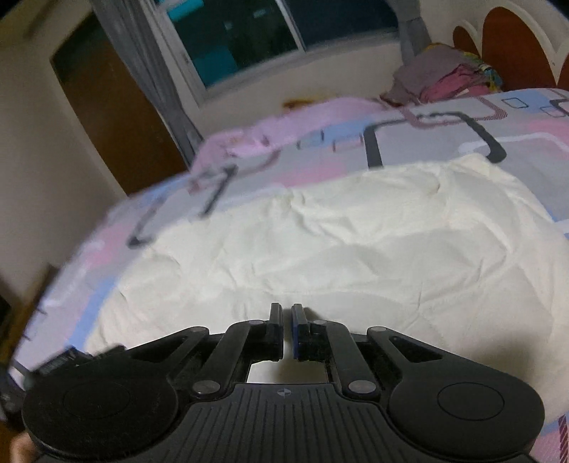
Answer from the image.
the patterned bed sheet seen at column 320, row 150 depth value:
55 cm
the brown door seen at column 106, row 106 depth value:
168 cm
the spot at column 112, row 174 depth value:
219 cm
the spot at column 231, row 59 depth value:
159 cm
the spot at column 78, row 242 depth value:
180 cm
